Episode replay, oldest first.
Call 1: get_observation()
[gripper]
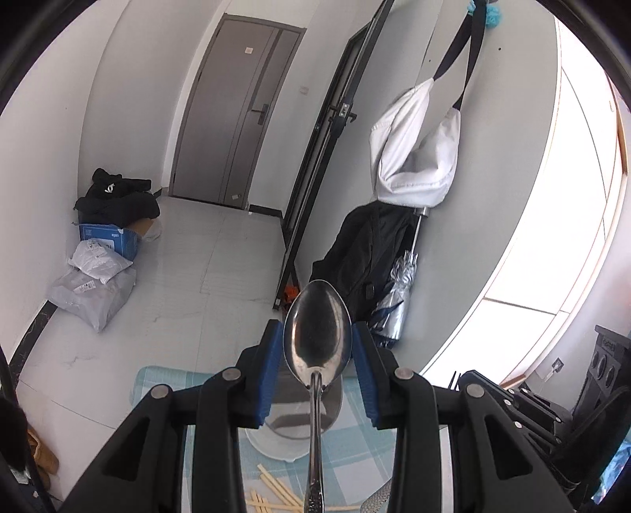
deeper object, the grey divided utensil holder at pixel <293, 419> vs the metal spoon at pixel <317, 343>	the grey divided utensil holder
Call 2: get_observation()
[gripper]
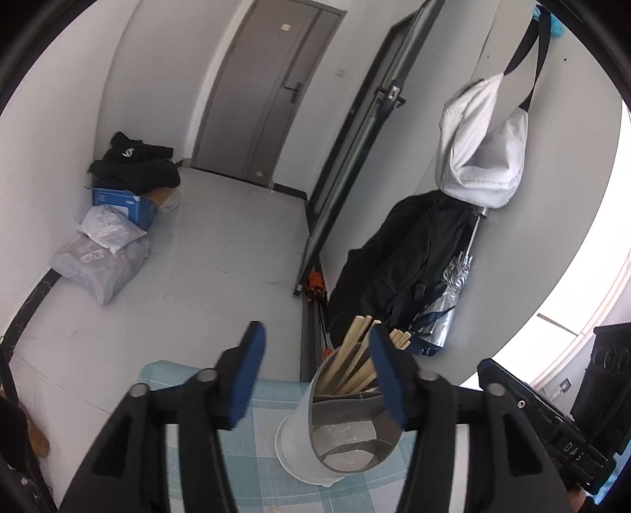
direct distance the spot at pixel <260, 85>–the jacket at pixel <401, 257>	215.1 cm
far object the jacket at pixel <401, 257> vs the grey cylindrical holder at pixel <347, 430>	the jacket
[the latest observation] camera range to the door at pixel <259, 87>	169.3 cm
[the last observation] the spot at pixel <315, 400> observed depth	18.9 cm
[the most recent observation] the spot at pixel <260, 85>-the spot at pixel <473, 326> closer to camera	the spot at pixel <473, 326>
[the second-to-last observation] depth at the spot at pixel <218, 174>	214.0 cm
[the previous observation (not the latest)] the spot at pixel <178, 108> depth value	163.4 cm
